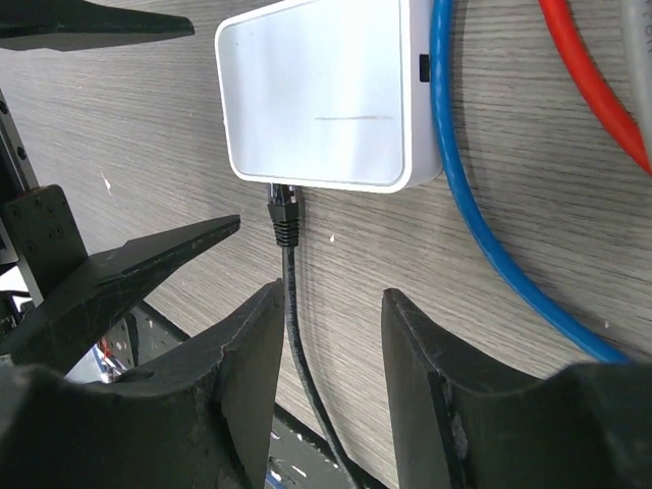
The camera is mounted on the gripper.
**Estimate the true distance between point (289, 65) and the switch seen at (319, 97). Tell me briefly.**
Best guess: 0.019 m.

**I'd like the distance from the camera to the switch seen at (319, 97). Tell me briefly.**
0.162 m from the camera.

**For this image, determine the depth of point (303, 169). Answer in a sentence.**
Its depth is about 0.178 m.

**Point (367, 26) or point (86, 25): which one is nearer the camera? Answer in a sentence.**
The closer one is point (367, 26).

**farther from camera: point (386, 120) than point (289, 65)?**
No.

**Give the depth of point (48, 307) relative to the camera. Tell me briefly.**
0.164 m.

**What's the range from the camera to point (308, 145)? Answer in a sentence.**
I'd say 0.173 m.

